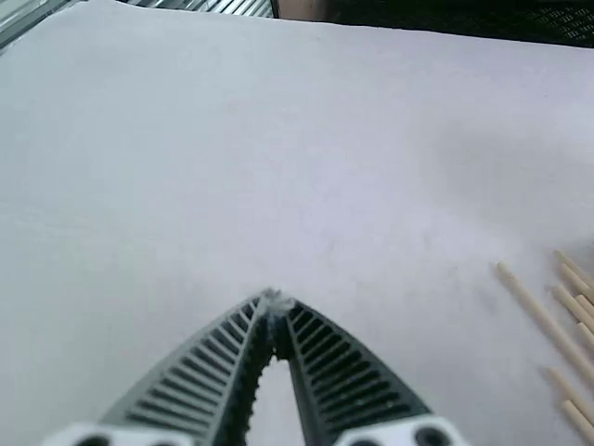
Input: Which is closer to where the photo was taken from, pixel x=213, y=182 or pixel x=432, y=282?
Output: Pixel x=432, y=282.
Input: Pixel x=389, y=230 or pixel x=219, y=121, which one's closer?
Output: Pixel x=389, y=230.
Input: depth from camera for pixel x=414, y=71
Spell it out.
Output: Thirty-two centimetres.
